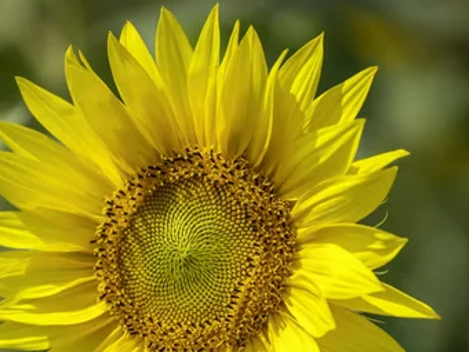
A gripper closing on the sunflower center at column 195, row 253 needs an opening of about 8.6 cm.
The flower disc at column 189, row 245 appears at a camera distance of 81.5 cm.
